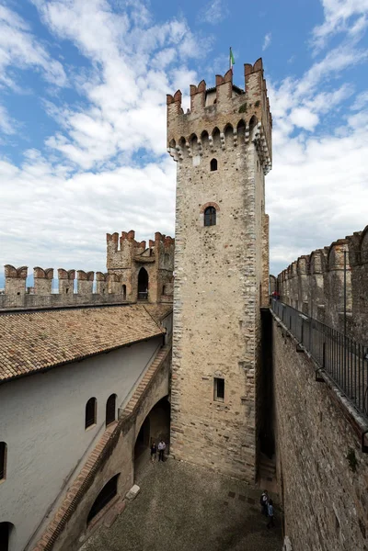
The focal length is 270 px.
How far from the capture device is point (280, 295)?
56.2ft

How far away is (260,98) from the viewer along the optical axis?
39.9 ft

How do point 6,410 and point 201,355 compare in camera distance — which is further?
point 201,355

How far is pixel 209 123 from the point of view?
43.2ft

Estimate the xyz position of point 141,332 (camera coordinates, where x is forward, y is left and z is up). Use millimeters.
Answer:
(13156, 2107, -2832)

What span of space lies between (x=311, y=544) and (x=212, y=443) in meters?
8.39

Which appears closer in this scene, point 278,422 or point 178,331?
point 278,422

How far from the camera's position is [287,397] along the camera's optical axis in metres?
7.84

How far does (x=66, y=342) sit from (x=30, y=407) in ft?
7.45

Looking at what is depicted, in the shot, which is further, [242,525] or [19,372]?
[242,525]

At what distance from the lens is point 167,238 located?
1853 centimetres

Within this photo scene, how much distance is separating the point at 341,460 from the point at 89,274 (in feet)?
46.0

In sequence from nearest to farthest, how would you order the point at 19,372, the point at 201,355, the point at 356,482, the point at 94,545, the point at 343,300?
the point at 356,482 → the point at 343,300 → the point at 19,372 → the point at 94,545 → the point at 201,355

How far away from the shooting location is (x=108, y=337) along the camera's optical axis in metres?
11.2

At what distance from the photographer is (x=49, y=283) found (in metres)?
13.0

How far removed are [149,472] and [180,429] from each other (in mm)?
2268

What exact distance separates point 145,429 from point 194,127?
16.3m

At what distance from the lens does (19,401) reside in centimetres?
762

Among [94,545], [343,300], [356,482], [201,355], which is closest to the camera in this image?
[356,482]

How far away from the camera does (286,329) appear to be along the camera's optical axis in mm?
7508

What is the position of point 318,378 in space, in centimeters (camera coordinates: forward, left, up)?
(420, -212, -163)

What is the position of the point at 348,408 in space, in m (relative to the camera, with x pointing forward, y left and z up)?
(2.87, -1.77, -1.43)

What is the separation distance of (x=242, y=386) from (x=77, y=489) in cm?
726
